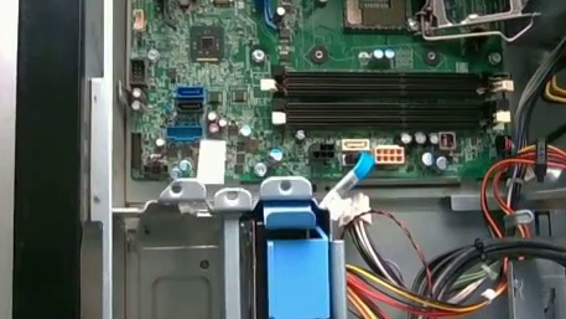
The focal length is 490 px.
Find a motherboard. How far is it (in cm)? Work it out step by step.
Position in the image: (317, 14)
Opposite edges: (130, 27), (498, 27)
Apparent span = 498 - 130 = 368 px
Physical span ~ 23.2 cm
Distance from the camera = focal length * physical span / apparent span = 490 * 23.2 / 368 = 30.9 cm
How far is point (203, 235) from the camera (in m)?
0.312
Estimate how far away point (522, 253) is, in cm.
25.9
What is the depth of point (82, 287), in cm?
14.5
